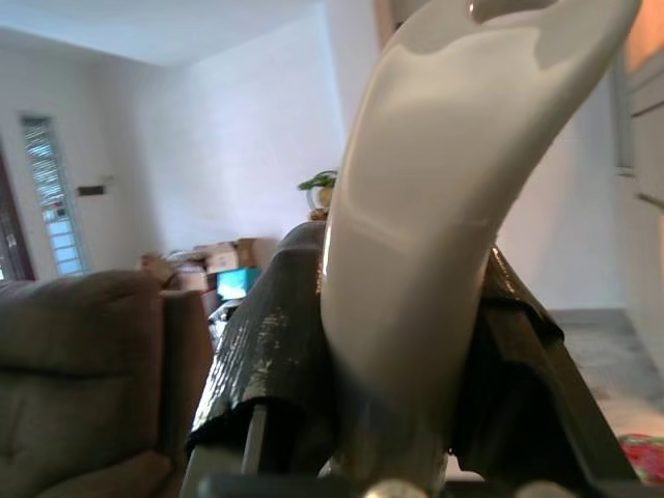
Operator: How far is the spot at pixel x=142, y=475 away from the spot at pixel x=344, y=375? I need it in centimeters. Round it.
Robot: 107 centimetres
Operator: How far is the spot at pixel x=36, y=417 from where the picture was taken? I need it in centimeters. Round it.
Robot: 99 centimetres
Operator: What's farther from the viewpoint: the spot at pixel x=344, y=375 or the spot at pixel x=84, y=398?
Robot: the spot at pixel x=84, y=398
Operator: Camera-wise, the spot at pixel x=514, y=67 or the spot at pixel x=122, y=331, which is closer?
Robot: the spot at pixel x=514, y=67
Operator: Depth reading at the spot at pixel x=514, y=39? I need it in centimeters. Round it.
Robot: 7 centimetres
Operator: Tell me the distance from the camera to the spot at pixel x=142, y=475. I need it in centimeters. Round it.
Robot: 92 centimetres
